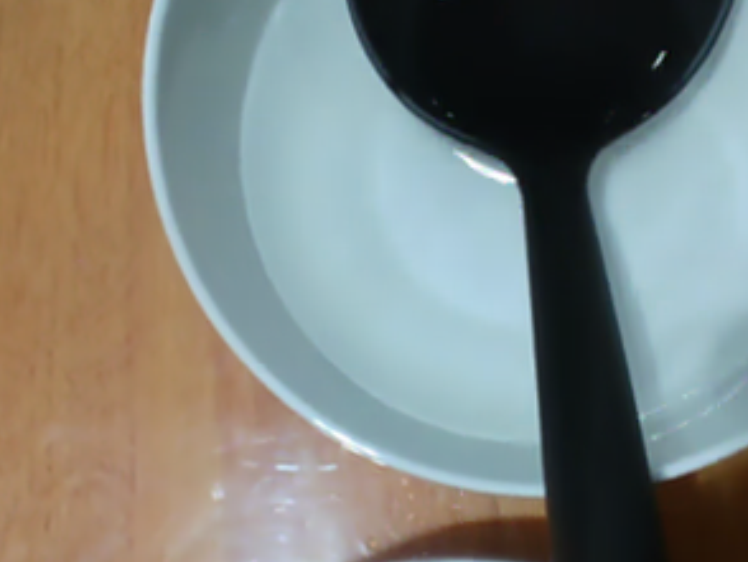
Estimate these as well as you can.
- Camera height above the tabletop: 32.8 cm
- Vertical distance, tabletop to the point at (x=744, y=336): 2.6 cm
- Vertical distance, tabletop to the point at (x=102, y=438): 0.0 cm
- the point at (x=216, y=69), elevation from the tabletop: 5.7 cm
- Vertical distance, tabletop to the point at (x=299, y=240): 3.1 cm
